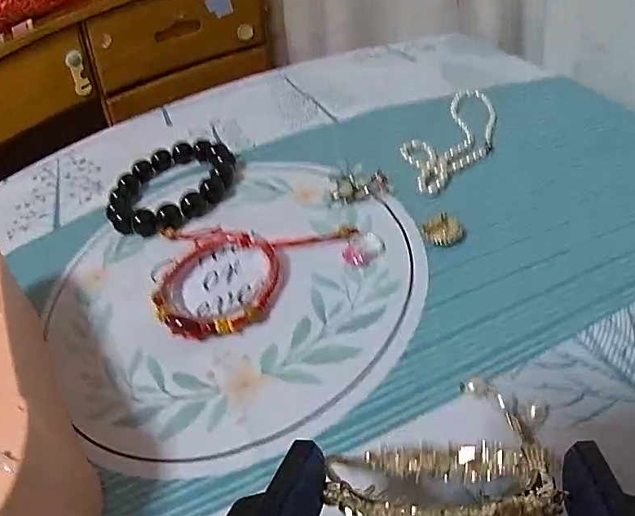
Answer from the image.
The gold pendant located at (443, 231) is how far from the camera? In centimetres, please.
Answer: 23.7 cm.
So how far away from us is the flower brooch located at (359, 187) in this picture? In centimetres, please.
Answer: 27.2 cm.
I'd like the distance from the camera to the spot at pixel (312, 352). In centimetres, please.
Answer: 19.8 cm.
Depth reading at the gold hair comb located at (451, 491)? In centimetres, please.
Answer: 13.0 cm.
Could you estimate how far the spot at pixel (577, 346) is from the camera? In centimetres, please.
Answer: 17.8 cm.
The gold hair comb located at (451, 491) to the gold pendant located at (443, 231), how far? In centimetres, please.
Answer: 13.6 cm.
